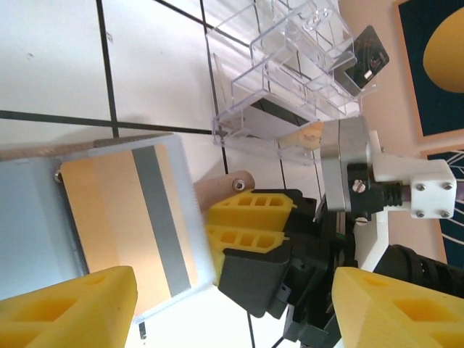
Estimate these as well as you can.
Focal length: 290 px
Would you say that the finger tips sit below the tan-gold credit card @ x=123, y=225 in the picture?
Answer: yes
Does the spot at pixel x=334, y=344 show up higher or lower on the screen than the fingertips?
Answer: lower
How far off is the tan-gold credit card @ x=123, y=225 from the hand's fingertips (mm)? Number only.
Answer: 79
